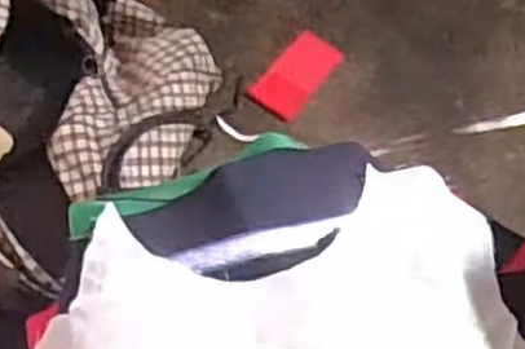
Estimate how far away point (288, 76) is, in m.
1.220
